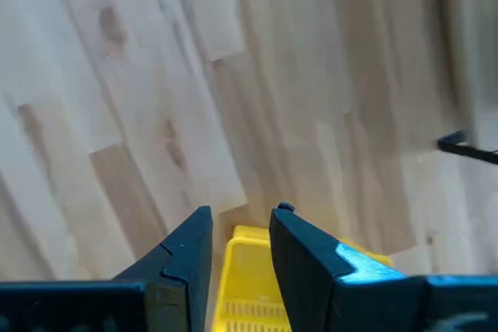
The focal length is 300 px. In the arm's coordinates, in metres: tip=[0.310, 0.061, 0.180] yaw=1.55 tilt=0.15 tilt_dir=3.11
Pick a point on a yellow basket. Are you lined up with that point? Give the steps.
Yellow basket: pixel (249, 291)
Spot straight below the gripper: (226, 146)
Error right in the picture ≈ 0.028 m
Error up in the picture ≈ -0.165 m
Picture right, in the arm's axes = (cos(yaw), sin(yaw)) = (cos(1.55), sin(1.55)) = (0.021, 1.000)
Picture up, in the arm's axes = (-sin(yaw), cos(yaw)) = (-1.000, 0.021)
Move = error right × picture right + error up × picture up = 0.028 × (0.021, 1.000) + (-0.165) × (-1.000, 0.021) = (0.166, 0.025) m
New position = tip + move = (0.310, 0.061) + (0.166, 0.025) = (0.476, 0.086) m
Distance to move = √(0.166² + 0.025²) = 0.168 m
Lined up (within 0.02 m)? 0.168 ≥ 0.02, so no
